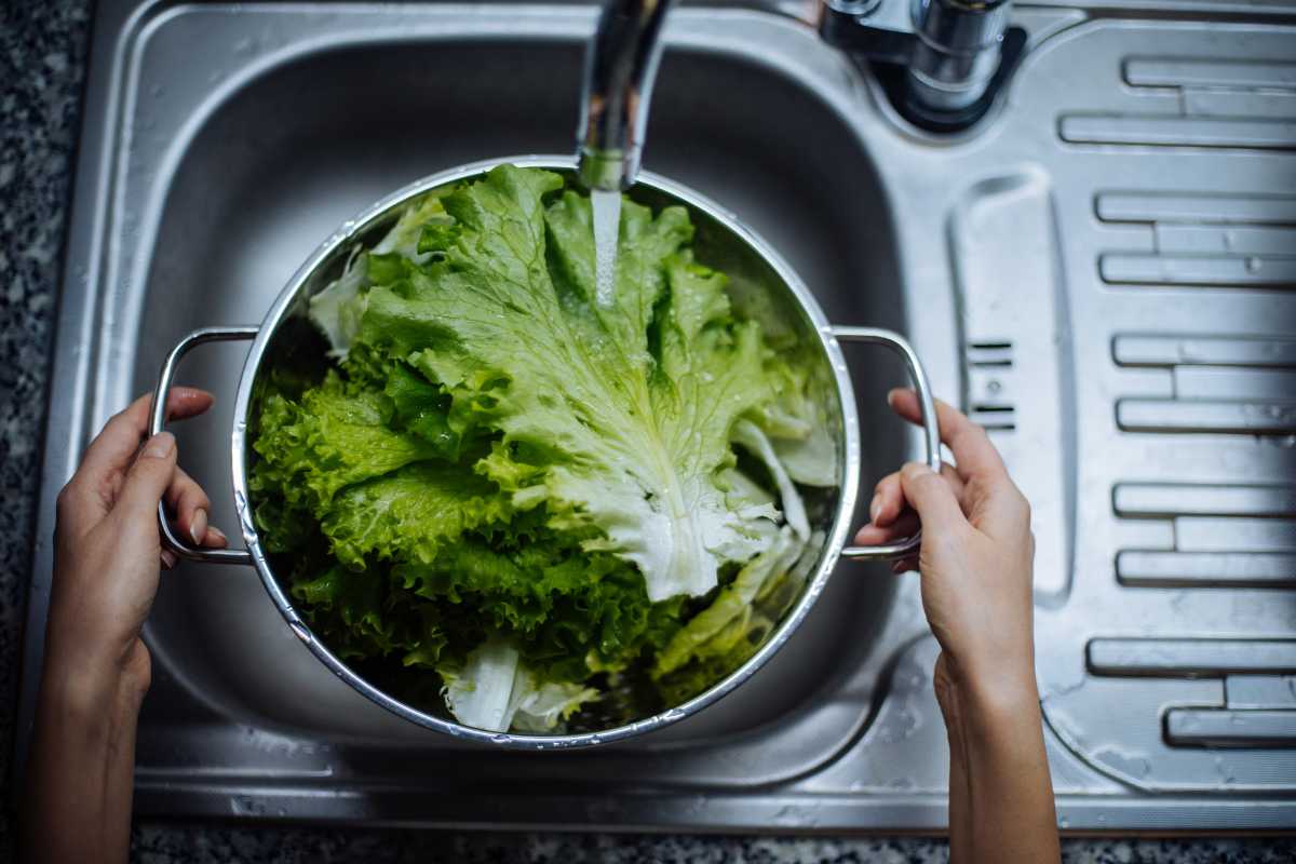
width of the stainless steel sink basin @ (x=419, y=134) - 36.1 centimetres
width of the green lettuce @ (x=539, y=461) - 21.3 centimetres
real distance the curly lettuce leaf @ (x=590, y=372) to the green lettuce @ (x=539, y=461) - 4.2 centimetres
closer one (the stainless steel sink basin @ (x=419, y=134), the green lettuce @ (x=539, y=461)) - the green lettuce
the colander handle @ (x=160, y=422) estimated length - 8.9 centimetres
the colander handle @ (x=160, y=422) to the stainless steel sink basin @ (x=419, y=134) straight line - 22.2 centimetres
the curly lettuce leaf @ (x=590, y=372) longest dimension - 17.6 centimetres
